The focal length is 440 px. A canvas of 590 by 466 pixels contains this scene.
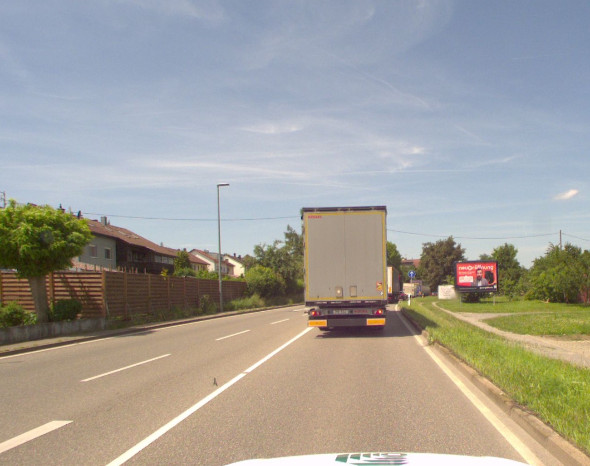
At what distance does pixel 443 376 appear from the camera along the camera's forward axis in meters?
6.83

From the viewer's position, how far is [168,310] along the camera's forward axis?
2234 cm

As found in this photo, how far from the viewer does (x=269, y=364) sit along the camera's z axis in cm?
898

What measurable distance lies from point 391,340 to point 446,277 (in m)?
51.0

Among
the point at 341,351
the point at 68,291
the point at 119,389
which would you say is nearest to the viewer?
the point at 119,389

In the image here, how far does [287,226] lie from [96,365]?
6018 centimetres

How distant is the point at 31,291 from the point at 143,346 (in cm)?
801

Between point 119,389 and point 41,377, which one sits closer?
point 119,389

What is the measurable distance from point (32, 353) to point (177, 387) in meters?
6.76

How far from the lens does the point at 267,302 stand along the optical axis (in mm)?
36430

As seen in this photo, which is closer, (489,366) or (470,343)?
(489,366)

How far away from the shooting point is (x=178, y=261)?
7441 centimetres

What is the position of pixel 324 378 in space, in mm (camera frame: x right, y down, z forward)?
(527, 2410, 7197)

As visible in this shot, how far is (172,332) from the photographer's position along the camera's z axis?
1684 cm

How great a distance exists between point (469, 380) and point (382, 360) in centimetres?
237

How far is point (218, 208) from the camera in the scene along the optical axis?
29.4 m

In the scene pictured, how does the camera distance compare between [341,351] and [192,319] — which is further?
[192,319]

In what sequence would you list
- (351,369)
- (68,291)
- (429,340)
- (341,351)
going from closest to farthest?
1. (351,369)
2. (341,351)
3. (429,340)
4. (68,291)

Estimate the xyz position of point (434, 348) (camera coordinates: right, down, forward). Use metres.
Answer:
(3.45, 2.78, 10.16)

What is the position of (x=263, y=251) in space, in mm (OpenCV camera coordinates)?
(-2744, 1932, 45177)

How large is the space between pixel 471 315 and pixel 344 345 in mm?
20213

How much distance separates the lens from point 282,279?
4096 centimetres

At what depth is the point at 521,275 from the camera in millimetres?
65308
